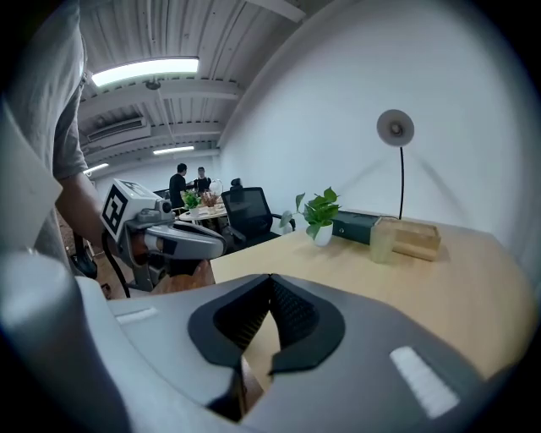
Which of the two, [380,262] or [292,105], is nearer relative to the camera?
[380,262]

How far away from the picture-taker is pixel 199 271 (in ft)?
0.48

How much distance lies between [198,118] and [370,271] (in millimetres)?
4075

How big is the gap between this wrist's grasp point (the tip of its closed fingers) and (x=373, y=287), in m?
0.29

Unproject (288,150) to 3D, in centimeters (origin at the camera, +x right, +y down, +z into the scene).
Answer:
(19.2, -71.5, 132.9)

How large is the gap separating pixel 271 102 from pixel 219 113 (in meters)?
2.12

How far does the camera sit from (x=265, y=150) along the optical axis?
67.31 inches

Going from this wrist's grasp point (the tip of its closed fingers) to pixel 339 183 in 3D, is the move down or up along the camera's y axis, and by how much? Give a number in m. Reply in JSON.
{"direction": "up", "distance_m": 0.308}

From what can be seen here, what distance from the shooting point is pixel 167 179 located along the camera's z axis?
3493 millimetres

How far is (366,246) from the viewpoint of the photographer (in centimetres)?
38.7

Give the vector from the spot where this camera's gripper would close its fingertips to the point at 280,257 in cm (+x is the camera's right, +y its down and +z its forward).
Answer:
(3.6, 8.9, 30.7)

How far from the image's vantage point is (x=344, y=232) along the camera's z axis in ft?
1.53

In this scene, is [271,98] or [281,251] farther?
[271,98]

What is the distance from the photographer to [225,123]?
2784mm

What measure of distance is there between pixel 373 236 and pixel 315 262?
0.603ft

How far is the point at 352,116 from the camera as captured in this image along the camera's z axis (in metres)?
0.69

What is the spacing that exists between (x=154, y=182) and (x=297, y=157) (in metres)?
4.63

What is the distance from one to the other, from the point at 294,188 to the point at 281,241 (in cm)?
98.6

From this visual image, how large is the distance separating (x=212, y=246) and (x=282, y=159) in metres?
1.50

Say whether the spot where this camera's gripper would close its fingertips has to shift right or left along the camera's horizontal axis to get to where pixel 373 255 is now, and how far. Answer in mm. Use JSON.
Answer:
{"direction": "right", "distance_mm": 304}

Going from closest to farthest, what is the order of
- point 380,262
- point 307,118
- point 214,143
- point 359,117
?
1. point 380,262
2. point 359,117
3. point 307,118
4. point 214,143

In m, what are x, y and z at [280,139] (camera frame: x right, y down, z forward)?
(0.104, -0.904, 1.387)

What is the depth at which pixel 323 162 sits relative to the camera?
3.323 feet

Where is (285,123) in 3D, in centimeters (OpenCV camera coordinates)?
(15.5, -101.9, 124.7)

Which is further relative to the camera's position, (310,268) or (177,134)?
(177,134)

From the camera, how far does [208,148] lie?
405.7cm

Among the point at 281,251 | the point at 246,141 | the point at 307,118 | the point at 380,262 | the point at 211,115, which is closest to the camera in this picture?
the point at 380,262
